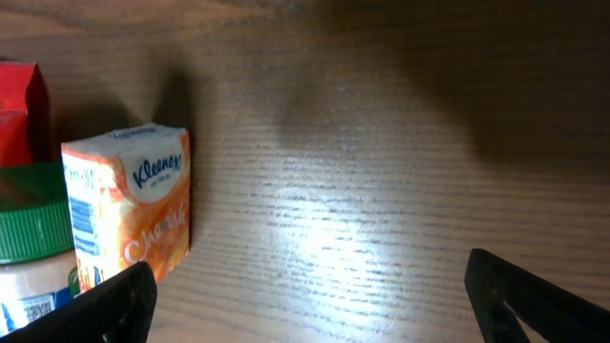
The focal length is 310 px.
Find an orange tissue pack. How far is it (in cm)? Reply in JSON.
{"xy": [128, 165], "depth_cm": 11.7}
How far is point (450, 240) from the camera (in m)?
0.139
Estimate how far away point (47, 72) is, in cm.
16.7
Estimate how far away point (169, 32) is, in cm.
14.3
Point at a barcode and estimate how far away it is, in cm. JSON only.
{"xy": [81, 208], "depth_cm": 11.8}
